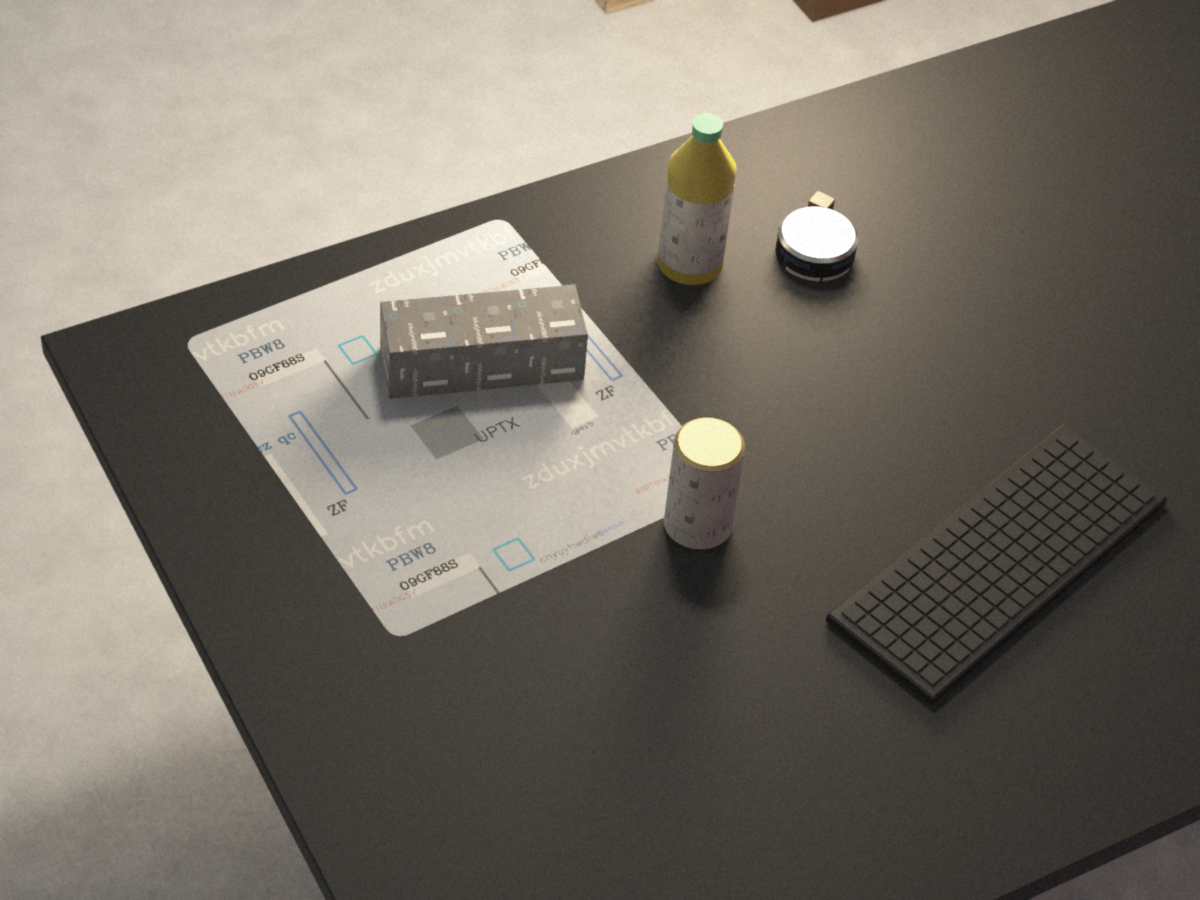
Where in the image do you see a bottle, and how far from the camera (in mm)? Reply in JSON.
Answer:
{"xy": [697, 205], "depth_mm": 2485}

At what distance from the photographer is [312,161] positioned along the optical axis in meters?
3.543

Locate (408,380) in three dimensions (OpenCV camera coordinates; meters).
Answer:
(-0.189, -0.069, 2.421)

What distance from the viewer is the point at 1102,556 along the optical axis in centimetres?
235.2

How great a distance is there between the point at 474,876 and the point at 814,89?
6.301 ft

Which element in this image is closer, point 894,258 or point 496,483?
point 496,483

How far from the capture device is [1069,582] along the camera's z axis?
2.322 m

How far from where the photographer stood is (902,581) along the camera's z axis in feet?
7.556

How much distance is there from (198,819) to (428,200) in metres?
1.070

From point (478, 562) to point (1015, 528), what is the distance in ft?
1.695

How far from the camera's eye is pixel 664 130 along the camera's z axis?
3.636 meters

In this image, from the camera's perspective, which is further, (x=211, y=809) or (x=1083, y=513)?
(x=211, y=809)

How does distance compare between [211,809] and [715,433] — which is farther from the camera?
[211,809]

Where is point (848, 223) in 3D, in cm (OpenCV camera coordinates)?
(26.3, -24.0, 259.6)

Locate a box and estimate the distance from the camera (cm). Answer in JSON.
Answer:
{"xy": [482, 341], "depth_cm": 240.4}

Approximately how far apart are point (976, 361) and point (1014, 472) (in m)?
0.166

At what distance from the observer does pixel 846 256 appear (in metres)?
2.568

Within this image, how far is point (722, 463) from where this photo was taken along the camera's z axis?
7.368ft

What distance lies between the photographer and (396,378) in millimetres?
2415
